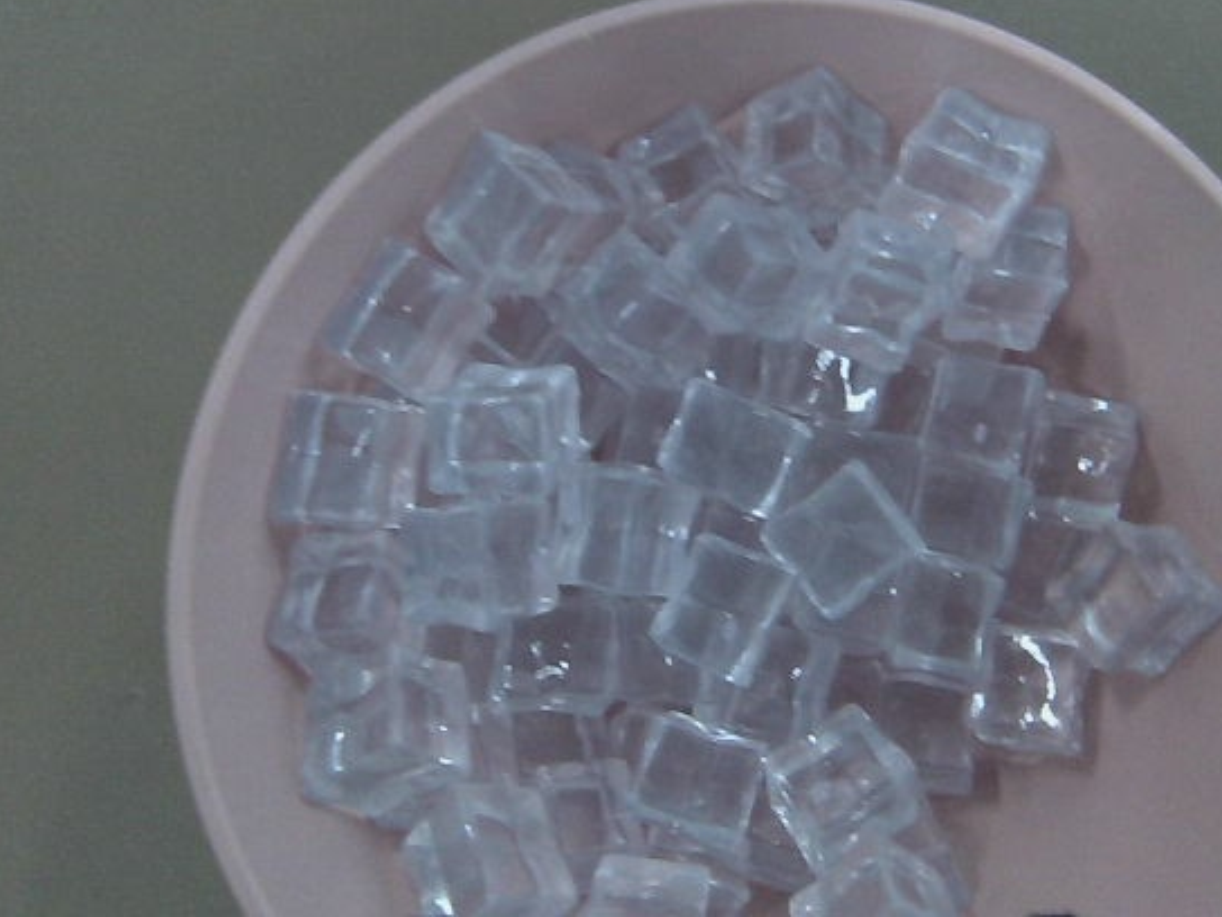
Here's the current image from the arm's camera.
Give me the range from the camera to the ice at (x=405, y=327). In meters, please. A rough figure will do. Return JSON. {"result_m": 0.18}
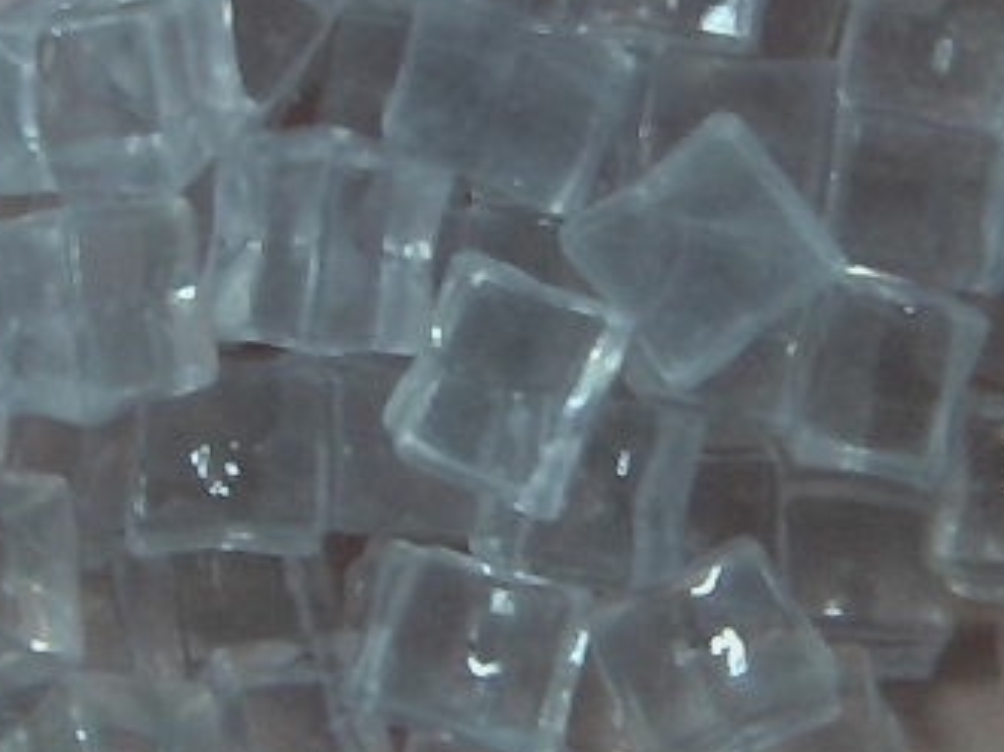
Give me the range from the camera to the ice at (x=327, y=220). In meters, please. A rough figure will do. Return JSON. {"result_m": 0.16}
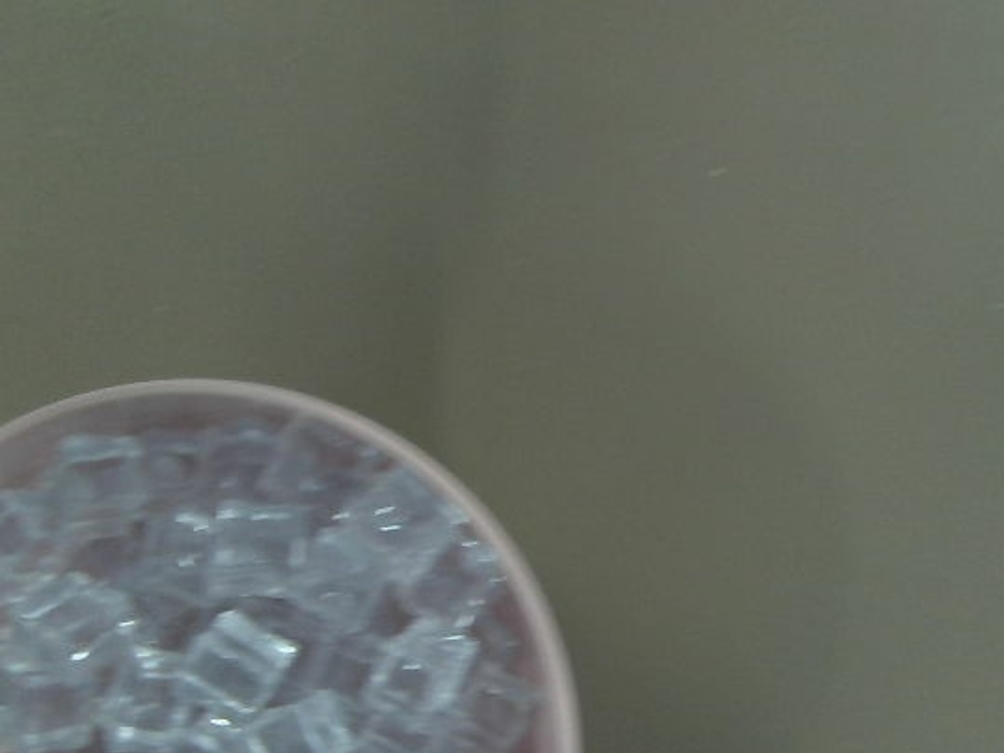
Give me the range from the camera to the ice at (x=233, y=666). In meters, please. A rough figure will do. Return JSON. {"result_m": 0.25}
